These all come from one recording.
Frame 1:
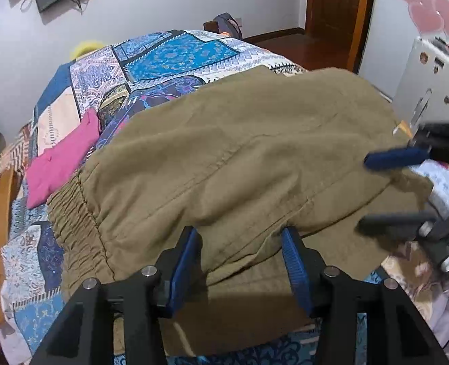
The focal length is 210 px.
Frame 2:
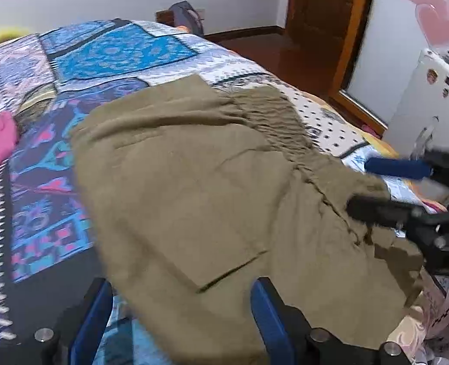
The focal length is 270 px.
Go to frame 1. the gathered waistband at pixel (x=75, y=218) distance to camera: 140 mm
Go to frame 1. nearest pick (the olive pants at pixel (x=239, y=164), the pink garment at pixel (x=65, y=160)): The olive pants
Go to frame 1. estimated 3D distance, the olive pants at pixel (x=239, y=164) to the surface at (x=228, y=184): 18 mm
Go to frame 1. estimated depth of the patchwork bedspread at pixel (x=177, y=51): 470 mm
